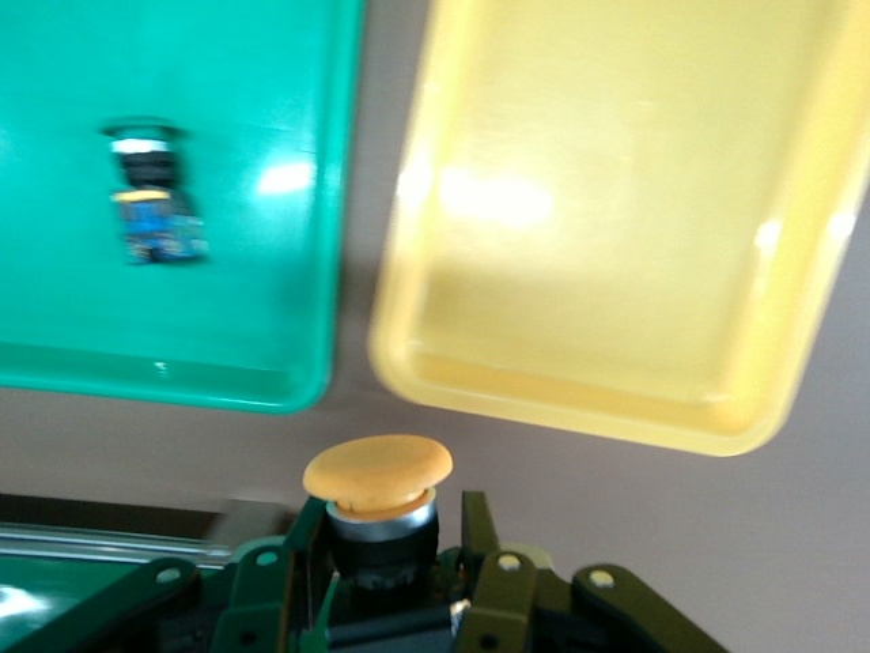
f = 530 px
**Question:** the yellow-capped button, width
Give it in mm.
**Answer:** It measures about 38mm.

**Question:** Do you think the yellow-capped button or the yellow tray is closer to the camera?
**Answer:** The yellow-capped button is nearer the lens.

